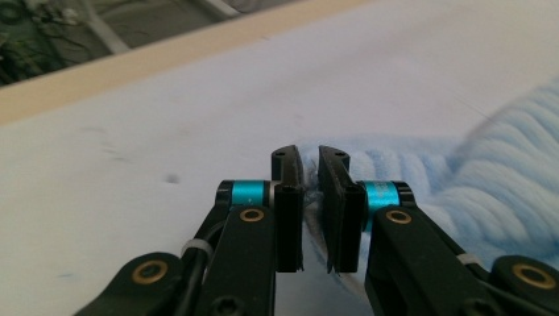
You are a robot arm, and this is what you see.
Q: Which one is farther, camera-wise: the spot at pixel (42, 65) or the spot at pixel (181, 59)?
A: the spot at pixel (42, 65)
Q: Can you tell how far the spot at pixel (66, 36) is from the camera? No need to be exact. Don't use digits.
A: one thousand three hundred thirty-five millimetres
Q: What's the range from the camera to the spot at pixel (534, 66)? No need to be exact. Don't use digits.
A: two hundred twenty-seven millimetres
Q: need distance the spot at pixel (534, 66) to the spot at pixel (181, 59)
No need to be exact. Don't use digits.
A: two hundred eighty millimetres
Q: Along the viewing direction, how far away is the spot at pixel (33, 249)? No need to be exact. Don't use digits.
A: one hundred twenty-six millimetres
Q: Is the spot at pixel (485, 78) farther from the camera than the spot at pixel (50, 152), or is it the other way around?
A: the spot at pixel (485, 78)
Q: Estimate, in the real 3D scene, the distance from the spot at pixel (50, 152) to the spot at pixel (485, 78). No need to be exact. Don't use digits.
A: two hundred ninety-six millimetres
